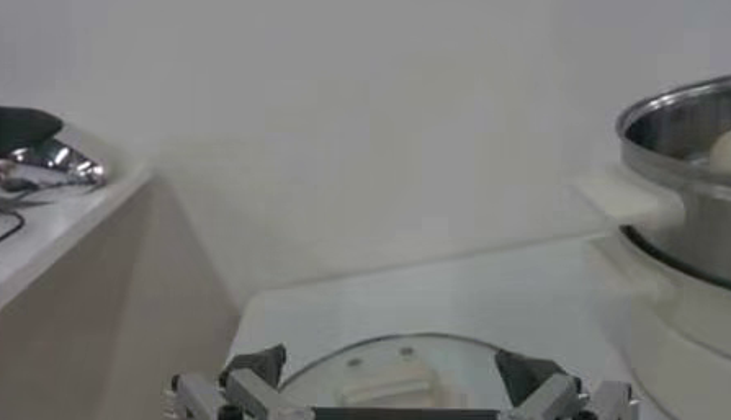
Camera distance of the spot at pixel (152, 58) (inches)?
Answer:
25.2 inches.
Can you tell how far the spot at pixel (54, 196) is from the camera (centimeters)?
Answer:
59.4 centimeters.
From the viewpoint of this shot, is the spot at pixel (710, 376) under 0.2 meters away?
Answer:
No.
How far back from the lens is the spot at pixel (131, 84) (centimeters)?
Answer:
65.1 centimeters.
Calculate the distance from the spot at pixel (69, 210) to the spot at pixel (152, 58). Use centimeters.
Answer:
20.7 centimeters.
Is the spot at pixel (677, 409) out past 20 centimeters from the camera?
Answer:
Yes.
